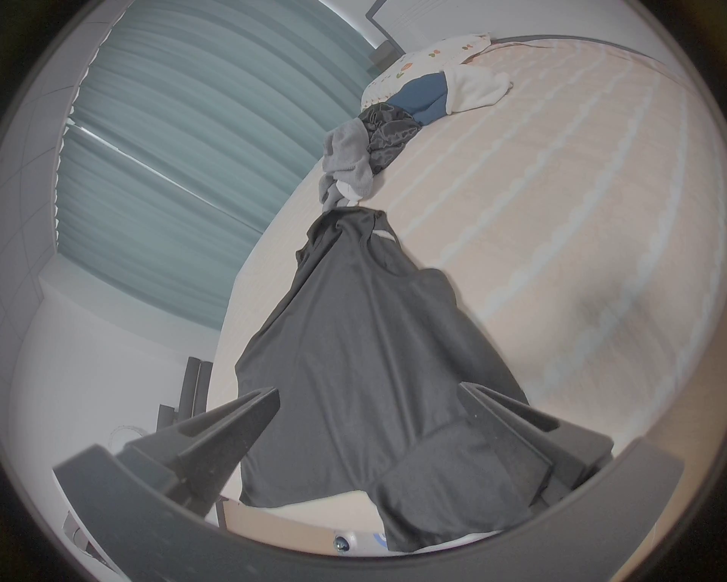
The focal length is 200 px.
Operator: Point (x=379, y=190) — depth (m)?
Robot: That's 0.364 metres.
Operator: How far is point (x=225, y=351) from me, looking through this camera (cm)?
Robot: It's roughly 78.6 centimetres from the lens.
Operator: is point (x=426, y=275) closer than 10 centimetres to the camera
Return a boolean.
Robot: false
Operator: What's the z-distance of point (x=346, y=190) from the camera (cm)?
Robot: Its depth is about 39.9 centimetres.
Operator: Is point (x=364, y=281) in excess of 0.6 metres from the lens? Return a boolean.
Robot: false
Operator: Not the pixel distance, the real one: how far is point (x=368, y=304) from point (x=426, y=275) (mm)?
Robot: Just about 85 millimetres.
